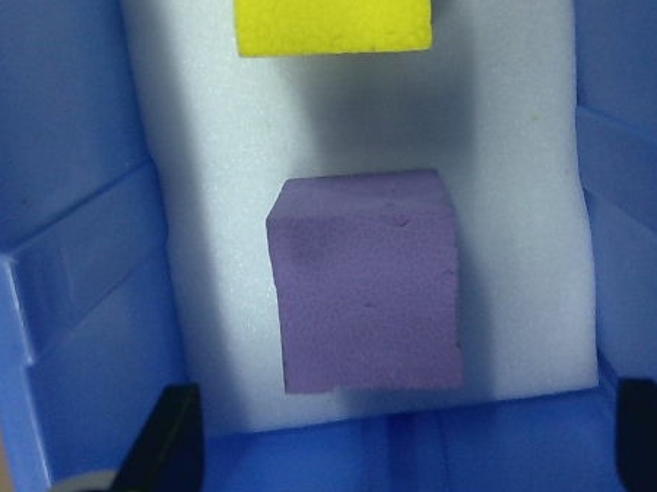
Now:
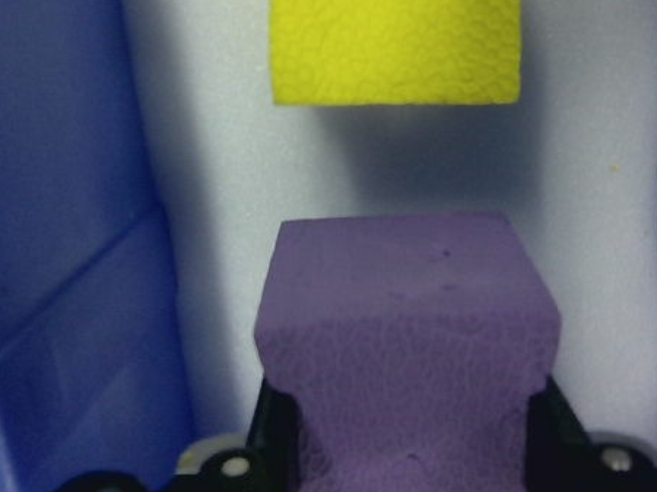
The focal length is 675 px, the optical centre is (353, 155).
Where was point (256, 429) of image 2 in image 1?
on the gripper
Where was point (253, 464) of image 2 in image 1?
on the gripper
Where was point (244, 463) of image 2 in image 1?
on the gripper
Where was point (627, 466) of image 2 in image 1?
on the gripper
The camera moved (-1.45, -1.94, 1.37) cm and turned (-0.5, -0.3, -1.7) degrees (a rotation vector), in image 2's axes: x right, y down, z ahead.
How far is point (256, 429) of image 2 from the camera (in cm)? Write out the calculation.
Match in image 1: it moves with the camera, so can't triangulate
Depth by eye ≈ 12.2 cm
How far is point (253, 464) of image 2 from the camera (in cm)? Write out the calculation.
Match in image 1: it moves with the camera, so can't triangulate
Depth by eye ≈ 11.0 cm
